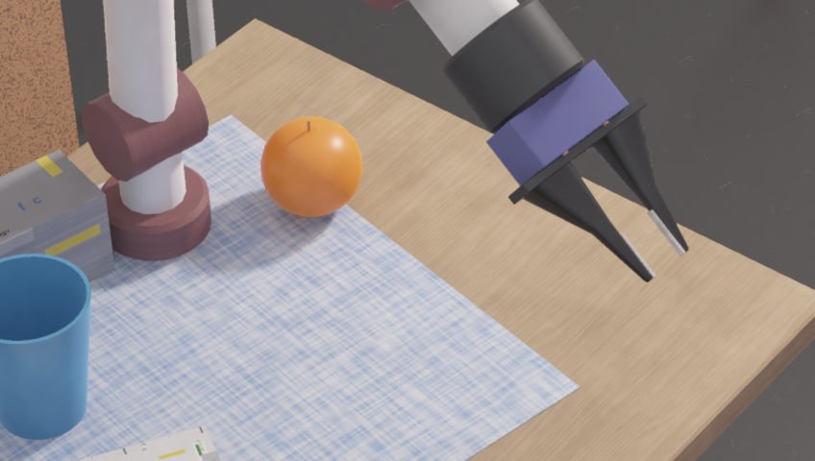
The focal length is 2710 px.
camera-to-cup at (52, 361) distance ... 1.82 meters
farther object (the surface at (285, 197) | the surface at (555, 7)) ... The surface at (555, 7)
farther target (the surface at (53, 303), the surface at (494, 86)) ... The surface at (53, 303)
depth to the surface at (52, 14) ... 2.43 meters
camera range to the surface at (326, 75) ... 2.18 meters
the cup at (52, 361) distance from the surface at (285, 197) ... 0.27 meters
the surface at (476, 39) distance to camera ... 1.50 meters
